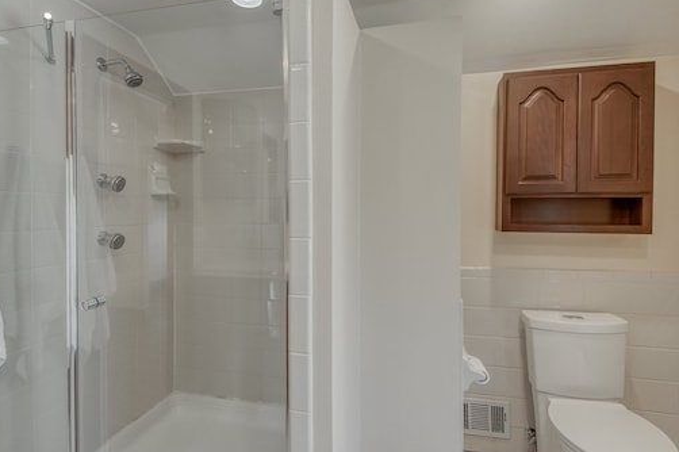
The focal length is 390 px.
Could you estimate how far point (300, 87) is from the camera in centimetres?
104

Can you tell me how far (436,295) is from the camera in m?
1.42

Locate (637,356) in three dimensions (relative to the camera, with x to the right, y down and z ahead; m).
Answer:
(1.50, 0.66, 2.06)

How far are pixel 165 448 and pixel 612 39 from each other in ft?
8.97

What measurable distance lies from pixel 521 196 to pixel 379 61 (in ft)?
3.58

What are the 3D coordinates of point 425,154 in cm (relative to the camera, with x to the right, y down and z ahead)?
(30, -25, 142)

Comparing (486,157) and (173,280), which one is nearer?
(173,280)

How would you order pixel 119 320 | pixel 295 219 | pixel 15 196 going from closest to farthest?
pixel 295 219
pixel 15 196
pixel 119 320

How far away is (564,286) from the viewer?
2107 mm

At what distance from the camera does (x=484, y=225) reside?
219 centimetres

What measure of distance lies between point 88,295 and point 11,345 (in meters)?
0.29

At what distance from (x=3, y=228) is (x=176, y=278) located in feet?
2.23

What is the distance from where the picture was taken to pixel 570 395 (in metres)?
1.92

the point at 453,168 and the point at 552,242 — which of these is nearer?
the point at 453,168

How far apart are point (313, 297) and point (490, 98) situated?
169 cm

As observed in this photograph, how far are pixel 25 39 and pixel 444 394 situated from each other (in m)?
1.96

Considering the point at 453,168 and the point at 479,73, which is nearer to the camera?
the point at 453,168

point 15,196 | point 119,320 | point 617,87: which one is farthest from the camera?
point 617,87

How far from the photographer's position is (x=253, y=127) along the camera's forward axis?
149 centimetres

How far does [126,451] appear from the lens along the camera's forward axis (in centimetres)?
155

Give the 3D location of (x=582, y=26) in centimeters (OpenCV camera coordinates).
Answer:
(108, -90, 184)

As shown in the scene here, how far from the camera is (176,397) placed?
5.69ft

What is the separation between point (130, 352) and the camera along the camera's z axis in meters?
1.66
